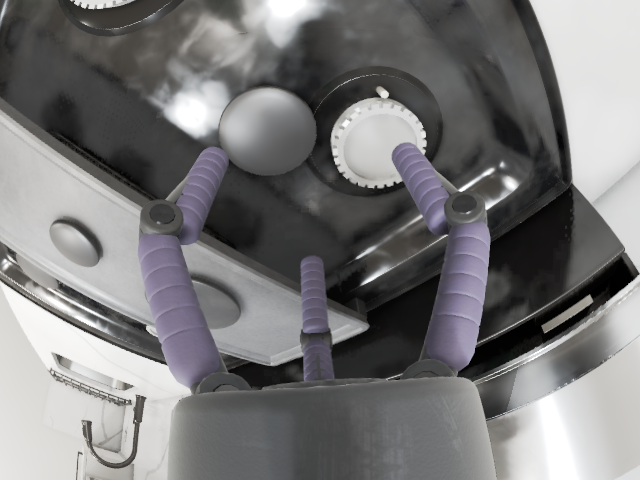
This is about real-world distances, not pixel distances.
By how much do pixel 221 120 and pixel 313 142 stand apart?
0.225 ft

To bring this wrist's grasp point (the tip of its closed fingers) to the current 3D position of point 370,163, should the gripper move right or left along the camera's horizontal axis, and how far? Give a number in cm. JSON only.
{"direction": "right", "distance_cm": 4.2}

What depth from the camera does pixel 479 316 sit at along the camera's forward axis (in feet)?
0.194

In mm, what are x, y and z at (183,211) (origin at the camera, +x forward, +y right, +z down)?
(76, -42, -9)

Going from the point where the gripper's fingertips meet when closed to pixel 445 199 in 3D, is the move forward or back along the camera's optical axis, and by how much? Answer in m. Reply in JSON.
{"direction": "back", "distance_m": 0.047}

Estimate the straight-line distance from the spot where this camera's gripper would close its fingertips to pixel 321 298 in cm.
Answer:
5.2

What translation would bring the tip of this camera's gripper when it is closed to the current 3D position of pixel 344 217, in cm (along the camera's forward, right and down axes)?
(12.6, 2.7, -0.4)

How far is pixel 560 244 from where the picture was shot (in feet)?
0.628

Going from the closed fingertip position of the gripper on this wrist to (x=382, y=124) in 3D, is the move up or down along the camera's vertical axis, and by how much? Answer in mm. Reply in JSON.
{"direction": "up", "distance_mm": 63}

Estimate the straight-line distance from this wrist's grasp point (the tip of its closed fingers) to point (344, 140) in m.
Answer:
0.074

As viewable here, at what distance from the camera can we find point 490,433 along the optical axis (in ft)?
0.492

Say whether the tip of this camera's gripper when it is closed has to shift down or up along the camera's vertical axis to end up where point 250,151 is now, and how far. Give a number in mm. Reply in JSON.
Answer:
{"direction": "up", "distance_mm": 48}

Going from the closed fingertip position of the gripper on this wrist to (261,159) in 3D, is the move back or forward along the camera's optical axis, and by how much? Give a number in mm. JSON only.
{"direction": "forward", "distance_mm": 64}

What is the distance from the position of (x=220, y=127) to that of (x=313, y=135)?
2.65 inches

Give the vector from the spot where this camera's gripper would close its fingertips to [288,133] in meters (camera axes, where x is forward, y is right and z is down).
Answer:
(0.051, -0.018, -0.058)

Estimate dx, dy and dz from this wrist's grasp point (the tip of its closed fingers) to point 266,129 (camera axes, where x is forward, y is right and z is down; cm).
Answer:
(4.7, -3.3, -6.0)

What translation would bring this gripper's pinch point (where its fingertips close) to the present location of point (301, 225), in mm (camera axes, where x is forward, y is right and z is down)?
(130, -14, 3)

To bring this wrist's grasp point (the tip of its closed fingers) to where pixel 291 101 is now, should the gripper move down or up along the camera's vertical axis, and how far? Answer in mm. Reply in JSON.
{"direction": "up", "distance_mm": 75}

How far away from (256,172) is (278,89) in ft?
0.224

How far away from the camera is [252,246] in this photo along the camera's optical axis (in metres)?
0.275
